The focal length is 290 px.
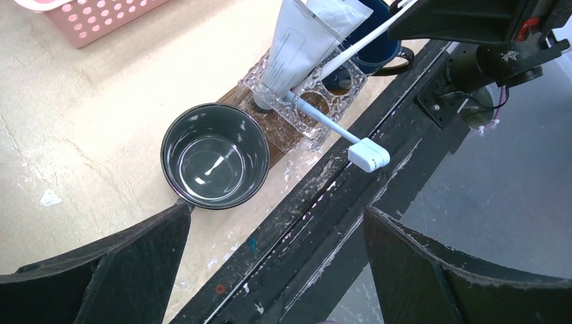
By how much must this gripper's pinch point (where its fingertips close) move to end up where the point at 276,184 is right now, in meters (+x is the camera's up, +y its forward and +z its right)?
(-0.003, 0.228, -0.010)

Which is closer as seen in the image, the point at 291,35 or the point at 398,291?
the point at 398,291

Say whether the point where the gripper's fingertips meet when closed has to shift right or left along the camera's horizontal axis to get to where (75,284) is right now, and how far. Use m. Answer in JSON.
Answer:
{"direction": "left", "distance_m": 0.043}

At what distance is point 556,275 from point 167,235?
67.1cm

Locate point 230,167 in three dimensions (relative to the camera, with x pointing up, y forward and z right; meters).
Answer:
(-0.004, 0.323, -0.066)

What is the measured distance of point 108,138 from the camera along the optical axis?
320mm

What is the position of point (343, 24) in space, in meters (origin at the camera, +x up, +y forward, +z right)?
(0.109, 0.229, 0.043)

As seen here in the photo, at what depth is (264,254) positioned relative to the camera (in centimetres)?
35.8

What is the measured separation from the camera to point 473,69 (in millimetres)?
438

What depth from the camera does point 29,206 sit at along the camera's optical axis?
28.8 centimetres

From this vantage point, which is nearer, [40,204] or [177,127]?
[177,127]

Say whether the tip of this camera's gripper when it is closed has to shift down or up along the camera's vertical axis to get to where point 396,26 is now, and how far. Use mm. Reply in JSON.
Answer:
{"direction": "up", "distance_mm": 127}

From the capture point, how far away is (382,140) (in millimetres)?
436

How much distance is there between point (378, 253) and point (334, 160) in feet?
0.96

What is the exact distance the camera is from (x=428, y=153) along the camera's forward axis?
0.46 metres

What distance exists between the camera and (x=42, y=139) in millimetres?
300

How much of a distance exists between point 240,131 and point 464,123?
40.5 centimetres

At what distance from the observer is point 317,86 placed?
285 mm

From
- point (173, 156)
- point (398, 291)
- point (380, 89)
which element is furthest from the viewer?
point (380, 89)

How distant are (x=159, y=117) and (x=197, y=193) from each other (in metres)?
0.11

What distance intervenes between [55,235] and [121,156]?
0.10 meters

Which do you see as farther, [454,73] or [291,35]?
[454,73]

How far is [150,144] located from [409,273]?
0.32m

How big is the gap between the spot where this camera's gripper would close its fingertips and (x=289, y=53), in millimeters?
136

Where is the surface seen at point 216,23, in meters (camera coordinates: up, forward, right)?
(0.182, 0.379, -0.095)

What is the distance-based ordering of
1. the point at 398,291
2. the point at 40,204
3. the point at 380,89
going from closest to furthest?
the point at 398,291 < the point at 40,204 < the point at 380,89

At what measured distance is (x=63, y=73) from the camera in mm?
314
